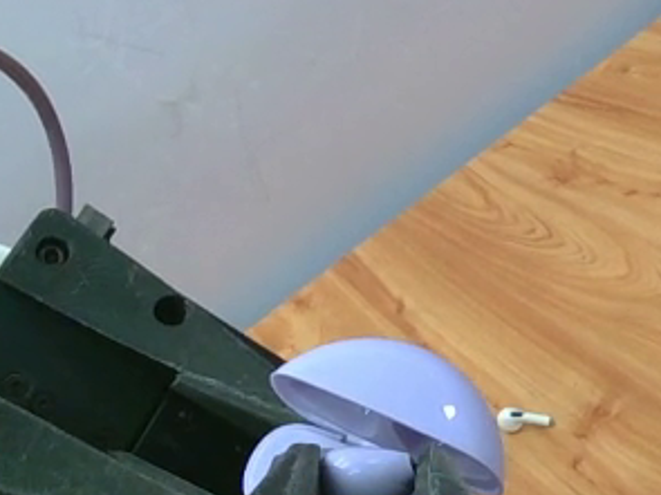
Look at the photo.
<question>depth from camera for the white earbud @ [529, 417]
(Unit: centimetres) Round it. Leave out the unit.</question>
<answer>50</answer>
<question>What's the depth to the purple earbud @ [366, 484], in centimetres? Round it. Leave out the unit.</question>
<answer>14</answer>
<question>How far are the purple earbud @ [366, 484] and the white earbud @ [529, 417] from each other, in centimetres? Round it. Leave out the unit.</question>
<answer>38</answer>
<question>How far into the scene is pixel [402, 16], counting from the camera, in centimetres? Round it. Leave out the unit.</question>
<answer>75</answer>
